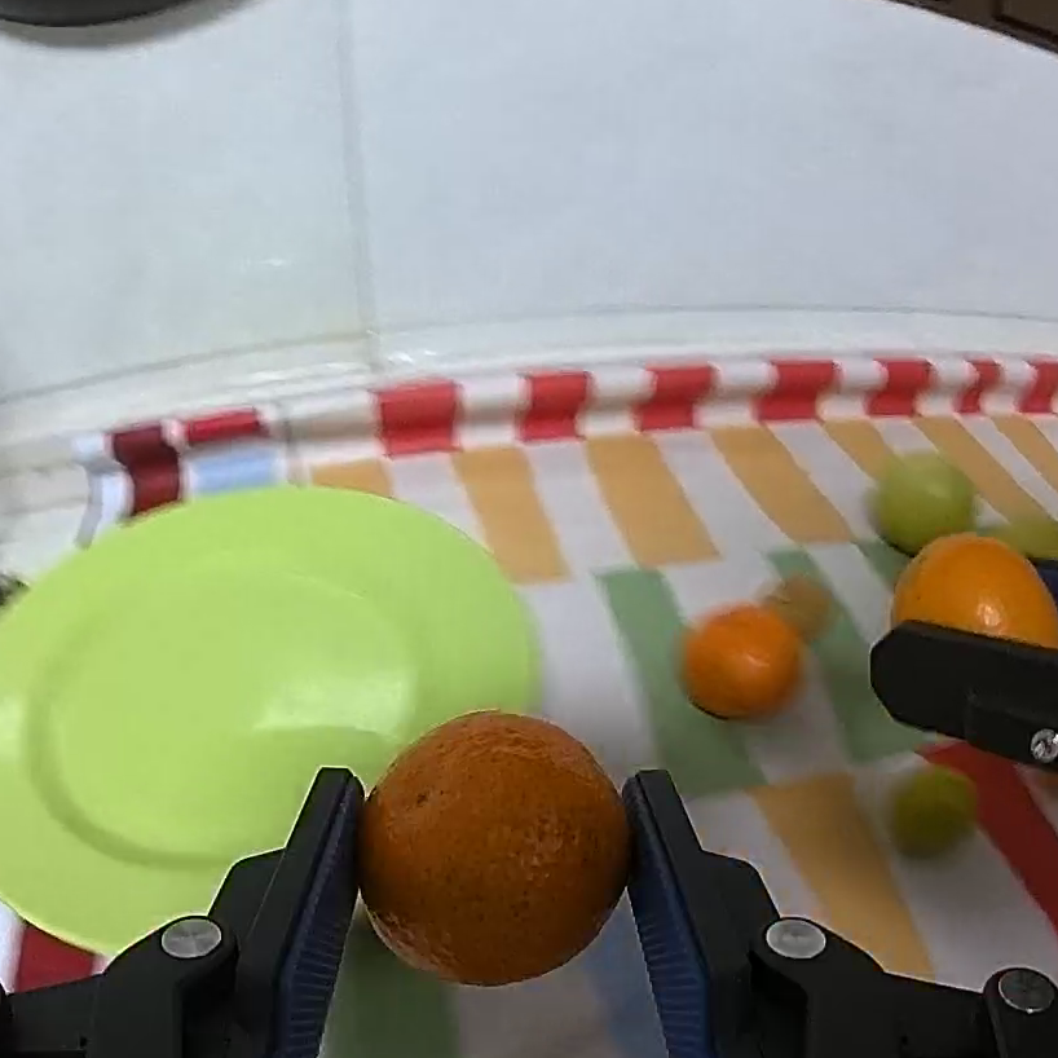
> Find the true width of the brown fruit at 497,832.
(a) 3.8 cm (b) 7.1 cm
(a)
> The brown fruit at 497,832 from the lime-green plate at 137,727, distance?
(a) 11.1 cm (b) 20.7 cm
(b)
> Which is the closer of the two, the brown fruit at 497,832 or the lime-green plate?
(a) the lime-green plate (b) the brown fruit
(b)
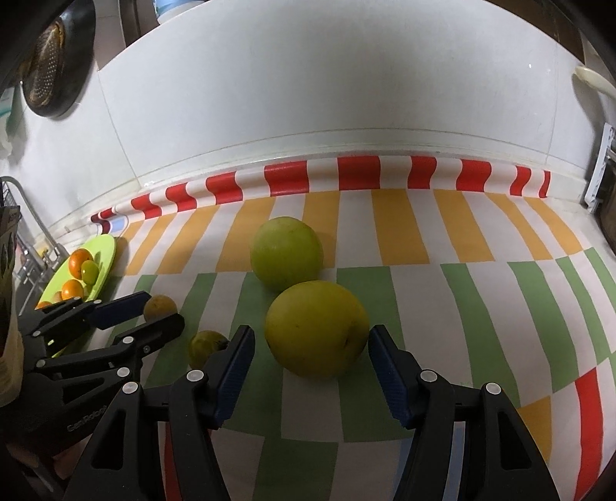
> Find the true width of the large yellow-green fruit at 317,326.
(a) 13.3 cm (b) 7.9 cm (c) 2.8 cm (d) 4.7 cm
(d)
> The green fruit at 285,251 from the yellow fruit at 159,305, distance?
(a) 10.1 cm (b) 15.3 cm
(a)
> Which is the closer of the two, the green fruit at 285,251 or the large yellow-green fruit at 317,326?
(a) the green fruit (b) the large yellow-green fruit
(b)
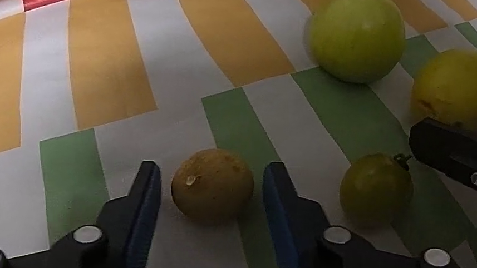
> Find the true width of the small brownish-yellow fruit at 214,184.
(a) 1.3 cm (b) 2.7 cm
(b)
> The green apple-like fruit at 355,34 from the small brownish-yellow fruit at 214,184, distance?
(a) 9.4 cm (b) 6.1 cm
(a)
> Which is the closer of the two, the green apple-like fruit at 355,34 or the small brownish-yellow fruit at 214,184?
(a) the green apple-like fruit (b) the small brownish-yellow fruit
(b)
